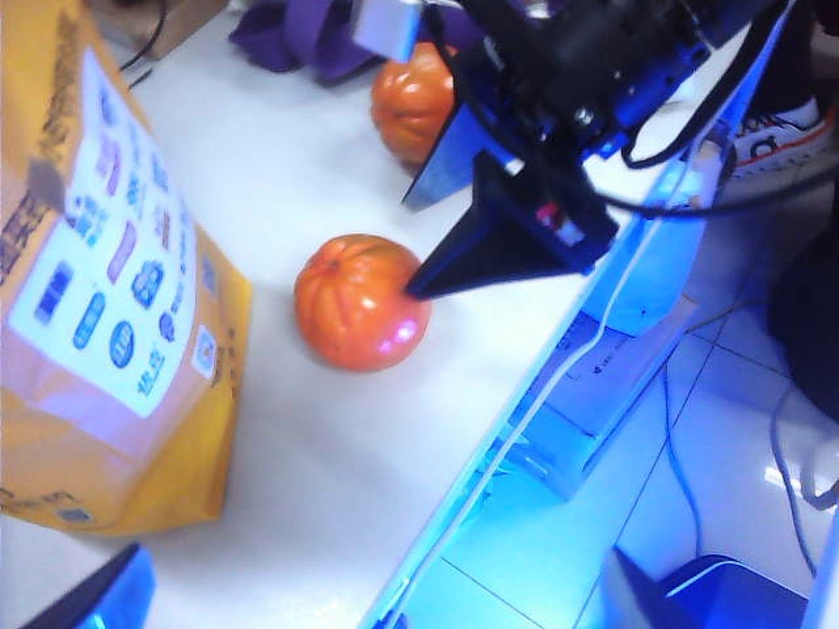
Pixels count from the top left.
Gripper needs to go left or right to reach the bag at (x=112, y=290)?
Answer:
Left.
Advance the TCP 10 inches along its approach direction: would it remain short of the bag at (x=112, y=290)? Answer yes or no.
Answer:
No.
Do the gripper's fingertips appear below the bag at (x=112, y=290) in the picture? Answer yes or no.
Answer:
Yes.
